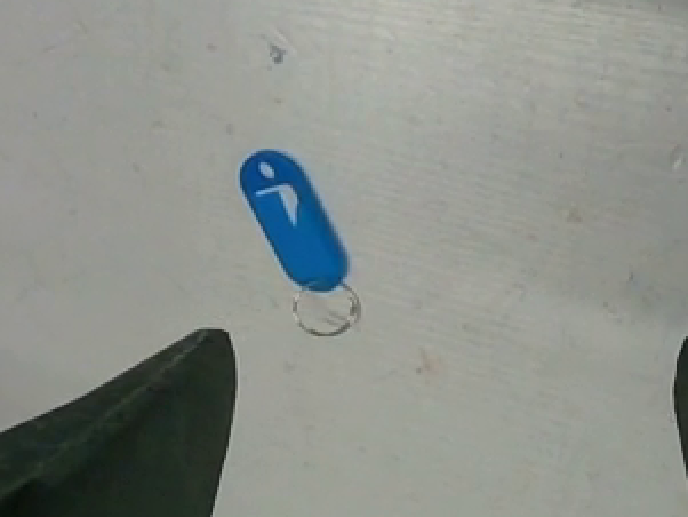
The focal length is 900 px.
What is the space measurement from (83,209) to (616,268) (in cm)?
17.6

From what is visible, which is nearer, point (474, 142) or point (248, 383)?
point (474, 142)

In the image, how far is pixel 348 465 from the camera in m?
0.332

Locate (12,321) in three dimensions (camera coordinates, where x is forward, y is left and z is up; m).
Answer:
(0.359, 0.123, -0.023)

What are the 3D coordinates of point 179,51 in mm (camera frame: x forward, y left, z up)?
(264, 46, 59)

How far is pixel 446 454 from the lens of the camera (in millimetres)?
309

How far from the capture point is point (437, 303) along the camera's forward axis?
0.276 m

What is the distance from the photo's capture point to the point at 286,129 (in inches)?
10.39

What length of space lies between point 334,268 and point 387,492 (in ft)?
0.322

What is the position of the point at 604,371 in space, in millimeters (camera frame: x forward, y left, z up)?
(265, -79, -34)

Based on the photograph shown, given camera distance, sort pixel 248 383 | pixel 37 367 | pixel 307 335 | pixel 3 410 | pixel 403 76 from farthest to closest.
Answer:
pixel 3 410 > pixel 37 367 > pixel 248 383 > pixel 307 335 > pixel 403 76

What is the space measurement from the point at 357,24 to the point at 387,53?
1.1cm

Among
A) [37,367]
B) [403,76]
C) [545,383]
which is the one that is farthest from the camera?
[37,367]

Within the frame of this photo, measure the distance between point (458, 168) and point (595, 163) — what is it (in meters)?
0.038

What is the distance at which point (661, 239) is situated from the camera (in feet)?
0.769

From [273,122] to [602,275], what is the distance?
10.4cm

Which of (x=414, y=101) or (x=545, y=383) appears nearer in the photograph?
(x=414, y=101)

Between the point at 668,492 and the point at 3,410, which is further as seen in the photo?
the point at 3,410

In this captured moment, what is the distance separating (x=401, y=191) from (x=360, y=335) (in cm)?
5.8

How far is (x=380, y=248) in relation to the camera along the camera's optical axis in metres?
0.273

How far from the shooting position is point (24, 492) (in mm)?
85

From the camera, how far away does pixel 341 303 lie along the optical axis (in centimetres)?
29.1

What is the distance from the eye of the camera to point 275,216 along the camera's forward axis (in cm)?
28.1
